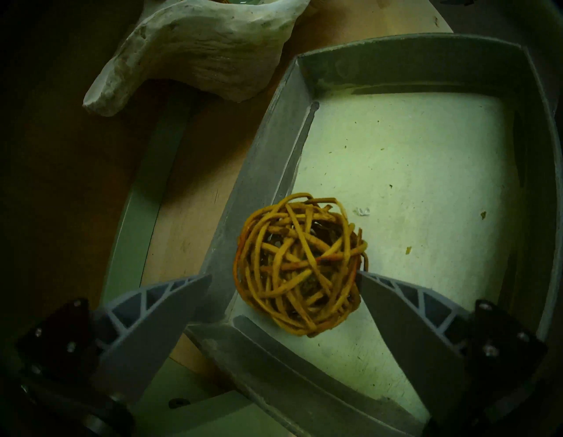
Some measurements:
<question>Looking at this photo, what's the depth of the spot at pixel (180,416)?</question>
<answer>8.6 cm</answer>
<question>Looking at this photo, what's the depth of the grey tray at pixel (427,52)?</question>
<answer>13.2 cm</answer>
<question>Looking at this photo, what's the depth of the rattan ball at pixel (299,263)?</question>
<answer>9.4 cm</answer>
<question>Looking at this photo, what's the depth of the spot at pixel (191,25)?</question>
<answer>12.1 cm</answer>
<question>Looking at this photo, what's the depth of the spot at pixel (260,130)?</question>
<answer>18.5 cm</answer>
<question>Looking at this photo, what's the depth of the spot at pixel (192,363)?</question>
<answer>20.9 cm</answer>
